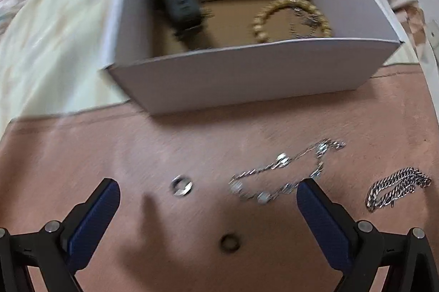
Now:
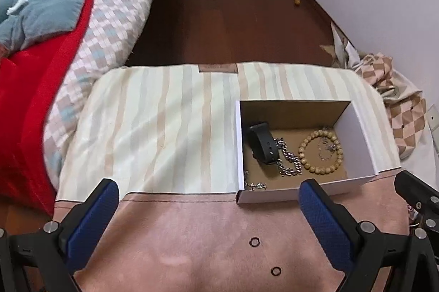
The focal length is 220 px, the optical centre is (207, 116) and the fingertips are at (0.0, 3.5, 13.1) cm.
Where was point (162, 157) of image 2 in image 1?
[47, 63]
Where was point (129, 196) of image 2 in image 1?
[9, 127]
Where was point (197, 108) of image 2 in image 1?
out of view
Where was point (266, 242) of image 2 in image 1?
[205, 186]
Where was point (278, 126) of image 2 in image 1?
out of view
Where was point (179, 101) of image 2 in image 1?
out of view
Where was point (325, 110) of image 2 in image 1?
out of view
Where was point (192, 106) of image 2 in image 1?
out of view
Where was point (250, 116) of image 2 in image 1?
out of view
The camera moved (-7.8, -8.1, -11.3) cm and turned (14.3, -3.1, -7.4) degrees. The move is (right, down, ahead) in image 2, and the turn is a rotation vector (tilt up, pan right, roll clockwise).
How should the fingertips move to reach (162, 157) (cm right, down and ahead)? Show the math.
Same point in image 1: (47, 63)
Lens distortion: too large to triangulate
Depth ≈ 29.7 cm
Right of the camera ≈ -6.2 cm
Down from the camera ≈ 5.7 cm
From the fingertips = (right, down, depth) − fingertips = (-6.2, 5.7, 29.7) − (0.0, 3.5, 13.1) = (-6.2, 2.2, 16.6) cm
Between the fingers? no
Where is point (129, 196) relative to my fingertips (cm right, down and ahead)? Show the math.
Same point in image 1: (9, 127)
Lens distortion: too large to triangulate
Depth ≈ 25.9 cm
Right of the camera ≈ -10.1 cm
Down from the camera ≈ 10.5 cm
From the fingertips = (right, down, depth) − fingertips = (-10.1, 10.5, 25.9) − (0.0, 3.5, 13.1) = (-10.1, 7.0, 12.8) cm
Between the fingers? no
